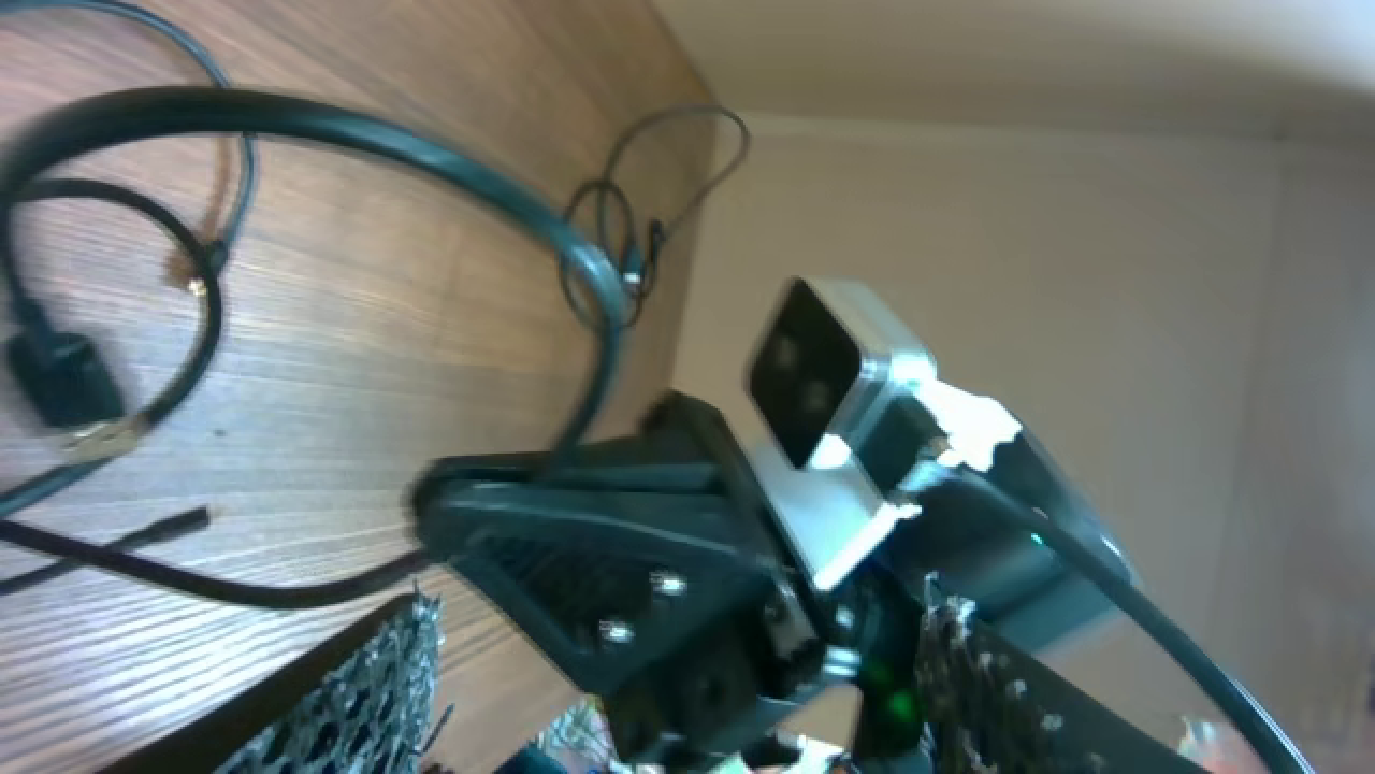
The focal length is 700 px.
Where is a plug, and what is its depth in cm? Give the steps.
Position in the image: (69, 388)
Opposite edges: (43, 337), (87, 425)
Size in pixels = sqrt((87 - 43)**2 + (425 - 337)**2) = 98 px
Real size ~ 4.1 cm
Depth = focal length * real size / size in pixels = 700 * 4.1 / 98 = 29.3 cm
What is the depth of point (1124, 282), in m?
0.790
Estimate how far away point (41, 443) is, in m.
0.285
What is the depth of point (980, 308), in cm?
83.5
